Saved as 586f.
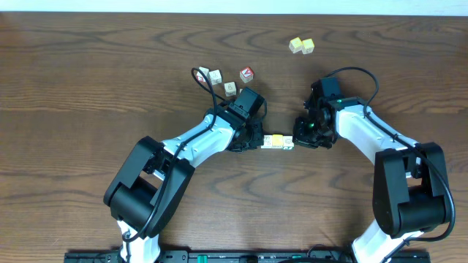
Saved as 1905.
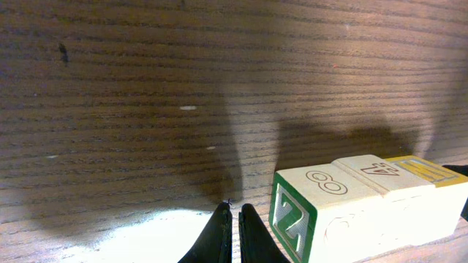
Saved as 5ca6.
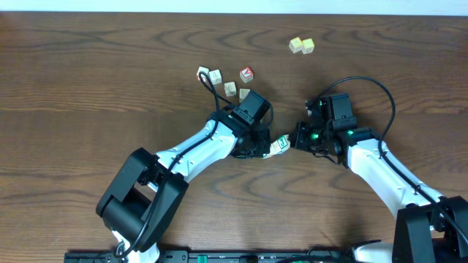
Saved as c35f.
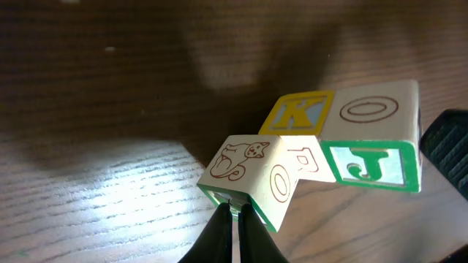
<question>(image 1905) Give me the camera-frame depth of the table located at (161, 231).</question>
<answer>0.096 m</answer>
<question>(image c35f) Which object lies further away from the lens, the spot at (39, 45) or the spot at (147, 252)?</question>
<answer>The spot at (147, 252)</answer>
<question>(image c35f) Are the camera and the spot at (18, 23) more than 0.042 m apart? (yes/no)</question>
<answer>Yes</answer>
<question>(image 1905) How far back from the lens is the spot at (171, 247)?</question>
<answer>0.100 m</answer>
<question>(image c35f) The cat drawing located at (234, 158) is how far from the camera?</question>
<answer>0.099 m</answer>
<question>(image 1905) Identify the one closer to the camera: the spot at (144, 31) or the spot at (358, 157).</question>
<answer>The spot at (144, 31)</answer>
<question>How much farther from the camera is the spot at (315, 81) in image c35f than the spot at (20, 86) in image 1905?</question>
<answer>0.066 m</answer>
